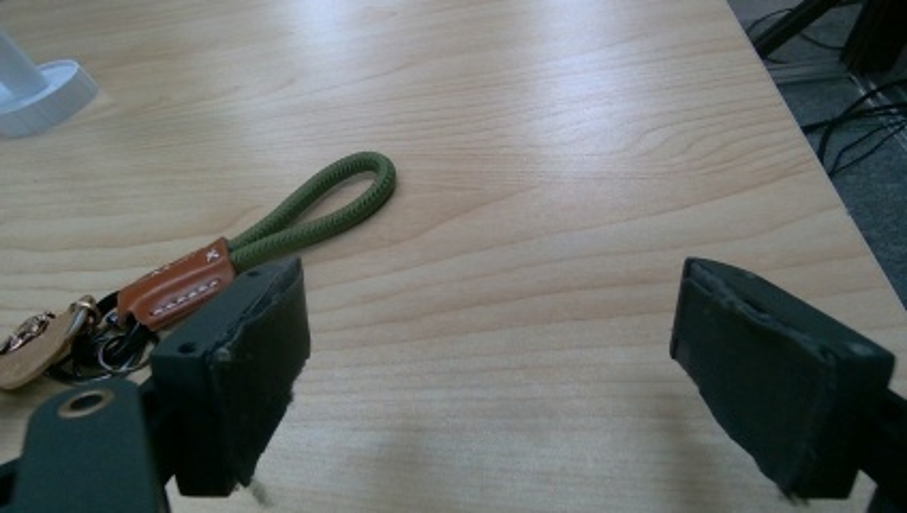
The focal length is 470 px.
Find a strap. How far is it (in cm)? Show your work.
Pixel: (272, 240)
Edges: (232, 258), (391, 167)
Apparent size = sqrt((391 - 232)^2 + (258 - 167)^2) = 183 px
Real size ≈ 6.4 cm
Depth = focal length * real size / apparent size = 470 * 6.4 / 183 = 16.4 cm
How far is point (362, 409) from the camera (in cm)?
12.3
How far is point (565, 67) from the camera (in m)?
0.205
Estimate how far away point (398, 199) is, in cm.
17.1
